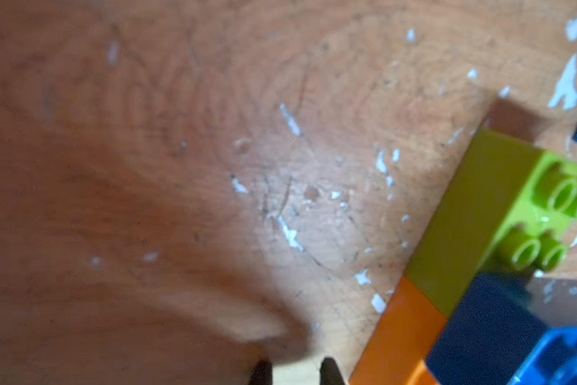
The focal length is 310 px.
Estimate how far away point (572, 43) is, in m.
0.088
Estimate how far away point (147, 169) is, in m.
0.058
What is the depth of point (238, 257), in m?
0.075
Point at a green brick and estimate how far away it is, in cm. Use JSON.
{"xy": [518, 192], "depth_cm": 7.9}
